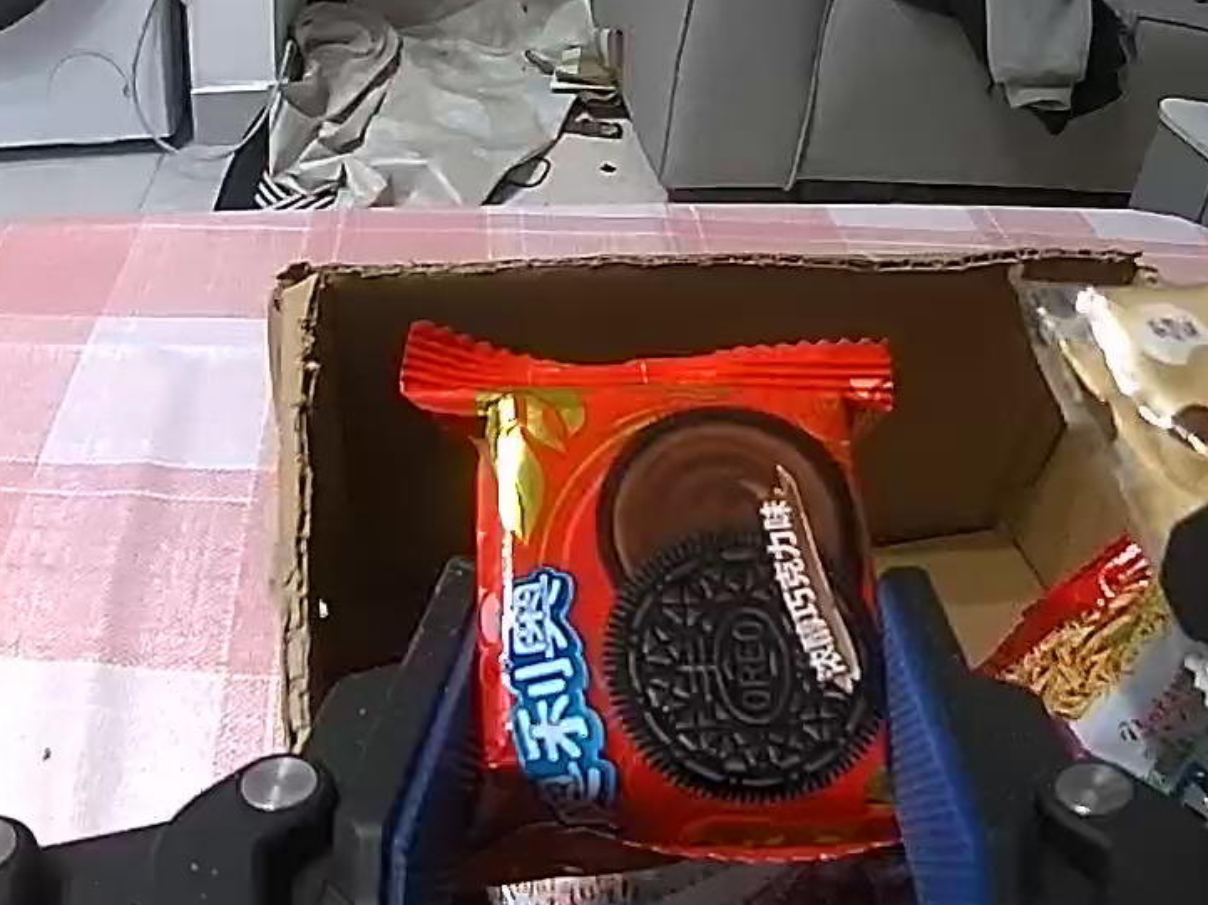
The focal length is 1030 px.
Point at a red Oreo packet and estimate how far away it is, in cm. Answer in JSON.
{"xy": [675, 569], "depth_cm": 11.6}
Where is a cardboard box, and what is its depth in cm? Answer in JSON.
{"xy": [981, 492], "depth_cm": 37.7}
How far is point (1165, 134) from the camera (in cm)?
140.2
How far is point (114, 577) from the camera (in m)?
0.338
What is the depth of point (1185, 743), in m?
0.239
